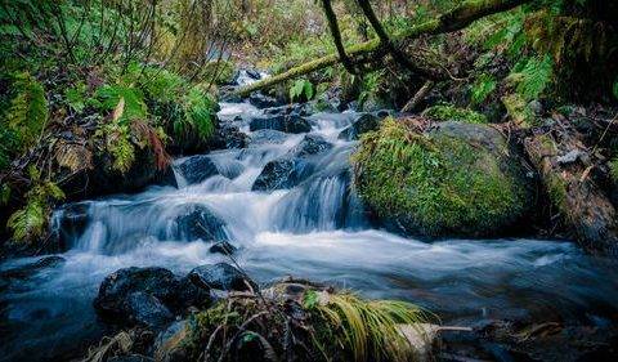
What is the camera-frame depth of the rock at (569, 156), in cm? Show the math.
Opposite edges: (557, 163), (583, 151)
Real size across the line of sight ≈ 28.3 cm
Size in the image = √((583 − 557)² + (163 − 151)²) = 29 px
Focal length ≈ 500 px
Distance = focal length × real size ÷ size in the image = 500 × 28.3 ÷ 29 = 487.9 cm
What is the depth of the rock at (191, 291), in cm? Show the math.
Opposite edges: (181, 279), (208, 305)
Real size across the line of sight ≈ 26.7 cm
Size in the image = √((208 − 181)² + (305 − 279)²) = 37 px
Distance = focal length × real size ÷ size in the image = 500 × 26.7 ÷ 37 = 360.8 cm
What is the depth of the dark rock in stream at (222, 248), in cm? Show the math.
Opposite edges: (210, 246), (236, 250)
Real size across the line of sight ≈ 28.1 cm
Size in the image = √((236 − 210)² + (250 − 246)²) = 26 px
Distance = focal length × real size ÷ size in the image = 500 × 28.1 ÷ 26 = 540.4 cm
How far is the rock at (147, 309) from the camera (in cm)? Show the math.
Opposite edges: (126, 297), (172, 319)
Real size across the line of sight ≈ 33.6 cm
Size in the image = √((172 − 126)² + (319 − 297)²) = 51 px
Distance = focal length × real size ÷ size in the image = 500 × 33.6 ÷ 51 = 329.4 cm
